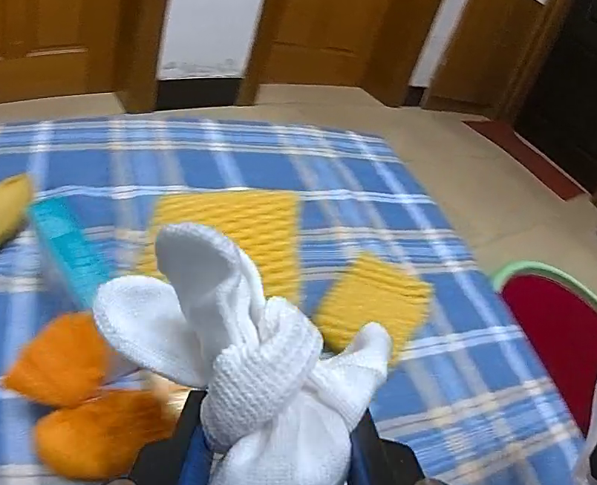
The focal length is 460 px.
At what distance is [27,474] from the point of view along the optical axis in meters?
0.153

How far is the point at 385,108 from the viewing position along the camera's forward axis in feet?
7.479

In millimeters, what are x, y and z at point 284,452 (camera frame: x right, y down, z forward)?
(-3, 43, 86)

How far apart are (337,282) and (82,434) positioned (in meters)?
0.170

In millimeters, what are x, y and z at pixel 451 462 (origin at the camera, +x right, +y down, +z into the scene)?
(85, 117, 218)

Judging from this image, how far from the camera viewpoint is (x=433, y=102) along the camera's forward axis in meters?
2.496

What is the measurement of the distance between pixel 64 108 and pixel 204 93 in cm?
54.1

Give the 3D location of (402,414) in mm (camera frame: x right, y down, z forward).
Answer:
(58, 93, 234)

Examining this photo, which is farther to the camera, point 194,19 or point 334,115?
point 334,115

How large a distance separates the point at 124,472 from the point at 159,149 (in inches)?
10.69

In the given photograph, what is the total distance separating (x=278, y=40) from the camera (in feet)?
6.349

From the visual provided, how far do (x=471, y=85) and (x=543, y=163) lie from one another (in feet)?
2.112

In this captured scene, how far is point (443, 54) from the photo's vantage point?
7.403 feet

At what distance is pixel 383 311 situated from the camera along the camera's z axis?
0.268 meters

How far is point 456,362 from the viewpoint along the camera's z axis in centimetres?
27.4

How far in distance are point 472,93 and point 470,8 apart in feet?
2.090

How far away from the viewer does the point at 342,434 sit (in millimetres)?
94

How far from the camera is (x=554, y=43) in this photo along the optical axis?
8.062ft

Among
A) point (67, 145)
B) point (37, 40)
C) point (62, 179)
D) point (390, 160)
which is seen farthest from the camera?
point (37, 40)

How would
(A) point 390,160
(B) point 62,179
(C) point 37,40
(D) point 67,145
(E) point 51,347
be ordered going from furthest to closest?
(C) point 37,40, (A) point 390,160, (D) point 67,145, (B) point 62,179, (E) point 51,347

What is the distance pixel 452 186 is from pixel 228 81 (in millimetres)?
991

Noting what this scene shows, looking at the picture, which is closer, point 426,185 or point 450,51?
point 426,185
